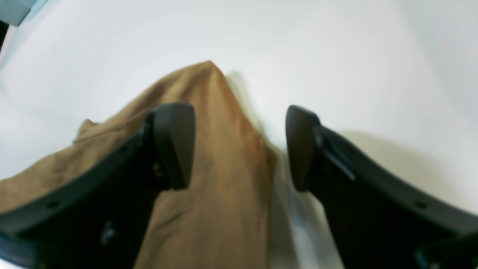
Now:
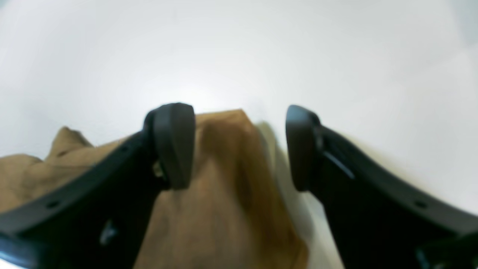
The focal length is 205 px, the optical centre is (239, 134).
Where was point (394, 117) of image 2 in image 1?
[323, 31]
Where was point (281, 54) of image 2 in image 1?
[231, 15]
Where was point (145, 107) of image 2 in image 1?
[139, 89]
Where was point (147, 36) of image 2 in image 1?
[135, 38]
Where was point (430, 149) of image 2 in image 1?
[355, 45]
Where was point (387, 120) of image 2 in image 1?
[317, 35]
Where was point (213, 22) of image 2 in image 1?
[180, 10]
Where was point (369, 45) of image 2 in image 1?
out of view
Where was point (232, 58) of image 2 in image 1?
[197, 31]
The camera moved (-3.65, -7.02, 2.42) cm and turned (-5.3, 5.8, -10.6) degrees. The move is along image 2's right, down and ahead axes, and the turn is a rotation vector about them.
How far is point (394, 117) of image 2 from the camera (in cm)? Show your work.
In image 1: (323, 31)
Lens distortion: small
With the camera's turn undone = (323, 31) rotated by (5.3, -5.8, 10.6) degrees = (322, 27)
Parallax in y = 27 - 117 = -90 px
Pixels from centre = 27 - 134 = -107 px
Depth = (focal length · move down - pixels from centre · move ahead) / parallax = (205 · (-7.02) - (-107) · 2.42) / (-90) = (-1439.1 - (-258.94)) / (-90) = -1180.16 / (-90) = 13.1 cm
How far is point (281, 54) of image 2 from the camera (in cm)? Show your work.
In image 1: (231, 15)
Lens distortion: small
With the camera's turn undone = (231, 15) rotated by (5.3, -5.8, 10.6) degrees = (234, -14)
Parallax in y = -14 - 54 = -68 px
Pixels from centre = -14 - 134 = -148 px
Depth = (focal length · move down - pixels from centre · move ahead) / parallax = (205 · (-7.02) - (-148) · 2.42) / (-68) = (-1439.1 - (-358.16)) / (-68) = -1080.94 / (-68) = 15.9 cm
